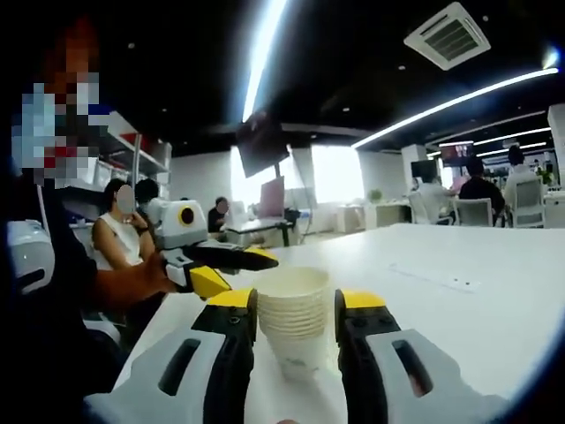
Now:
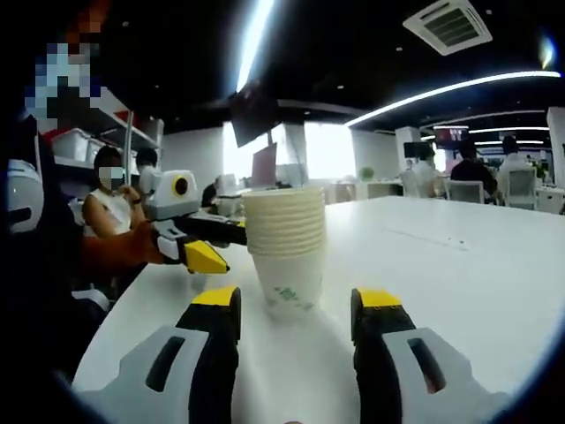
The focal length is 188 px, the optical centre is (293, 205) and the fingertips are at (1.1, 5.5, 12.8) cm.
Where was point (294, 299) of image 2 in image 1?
[302, 364]
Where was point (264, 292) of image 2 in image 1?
[276, 358]
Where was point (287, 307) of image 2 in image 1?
[296, 370]
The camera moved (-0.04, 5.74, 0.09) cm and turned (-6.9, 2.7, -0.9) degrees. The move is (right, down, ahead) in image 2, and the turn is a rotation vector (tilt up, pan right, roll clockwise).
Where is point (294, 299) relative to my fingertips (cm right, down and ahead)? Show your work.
In image 1: (302, 364)
Lens distortion: too large to triangulate
Depth by eye: about 15.1 cm
Right of the camera: about 0.1 cm
Down from the camera: about 8.3 cm
Offset = (right, down, depth) - fingertips = (0.1, 8.3, 15.1) - (1.1, 5.5, 12.8) = (-1.0, 2.8, 2.3) cm
Between the fingers? no
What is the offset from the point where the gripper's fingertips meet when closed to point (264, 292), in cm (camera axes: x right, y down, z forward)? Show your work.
In image 1: (276, 358)
Lens distortion: too large to triangulate
Depth by eye: about 16.6 cm
Right of the camera: about -2.8 cm
Down from the camera: about 8.4 cm
Offset = (right, down, depth) - fingertips = (-2.8, 8.4, 16.6) - (1.1, 5.5, 12.8) = (-3.9, 2.9, 3.8) cm
Between the fingers? no
